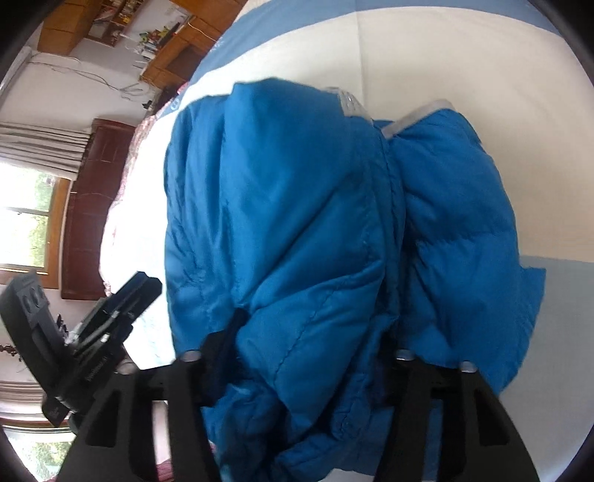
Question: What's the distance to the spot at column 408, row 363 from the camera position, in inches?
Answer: The depth is 2.7 inches.

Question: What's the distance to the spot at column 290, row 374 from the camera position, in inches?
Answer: The depth is 2.9 inches.

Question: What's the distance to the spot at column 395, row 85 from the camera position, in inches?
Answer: The depth is 6.4 inches.

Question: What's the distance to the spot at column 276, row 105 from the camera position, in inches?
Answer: The depth is 3.0 inches.

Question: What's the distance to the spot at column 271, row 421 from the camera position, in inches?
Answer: The depth is 3.0 inches.

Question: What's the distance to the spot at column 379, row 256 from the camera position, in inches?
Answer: The depth is 3.4 inches.

